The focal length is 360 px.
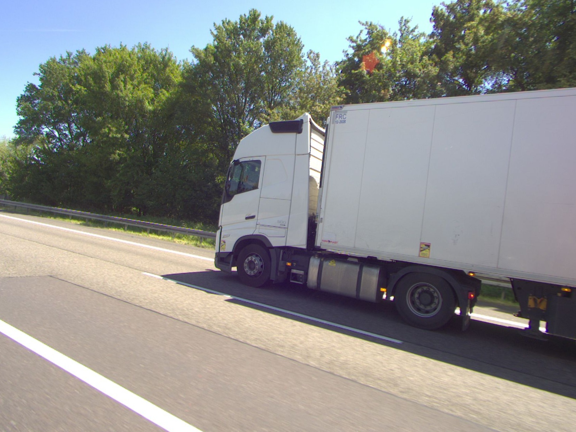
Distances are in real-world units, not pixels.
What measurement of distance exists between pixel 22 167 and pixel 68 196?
8922 mm

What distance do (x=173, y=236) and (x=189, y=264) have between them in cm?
845

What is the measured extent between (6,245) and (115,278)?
512cm

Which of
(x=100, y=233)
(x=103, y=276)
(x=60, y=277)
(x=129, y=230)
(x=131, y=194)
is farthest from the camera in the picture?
(x=131, y=194)

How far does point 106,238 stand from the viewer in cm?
1569

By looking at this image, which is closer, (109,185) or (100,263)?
(100,263)

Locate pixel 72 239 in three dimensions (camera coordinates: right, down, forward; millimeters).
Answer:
(-8391, 870, 13538)

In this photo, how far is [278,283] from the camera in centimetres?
798

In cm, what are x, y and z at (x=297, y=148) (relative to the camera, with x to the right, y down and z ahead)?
(19, -143, 792)

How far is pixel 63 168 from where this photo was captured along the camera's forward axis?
1200 inches

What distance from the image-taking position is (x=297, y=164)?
7887mm

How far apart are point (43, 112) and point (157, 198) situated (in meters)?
16.7

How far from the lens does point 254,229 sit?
8.31 metres

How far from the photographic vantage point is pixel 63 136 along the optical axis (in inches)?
1397

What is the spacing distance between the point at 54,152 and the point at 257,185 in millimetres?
36208

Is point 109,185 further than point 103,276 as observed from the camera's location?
Yes

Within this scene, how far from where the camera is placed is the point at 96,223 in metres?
24.6

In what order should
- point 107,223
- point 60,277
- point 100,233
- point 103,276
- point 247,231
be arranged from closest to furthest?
point 60,277
point 103,276
point 247,231
point 100,233
point 107,223

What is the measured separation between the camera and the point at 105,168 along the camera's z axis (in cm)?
2765

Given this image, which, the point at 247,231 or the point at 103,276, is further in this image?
the point at 247,231

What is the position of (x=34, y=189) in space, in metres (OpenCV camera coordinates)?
(-25.04, -2.49, 34.43)

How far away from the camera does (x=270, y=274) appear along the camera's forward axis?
8.03 m

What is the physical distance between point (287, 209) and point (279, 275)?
143 cm
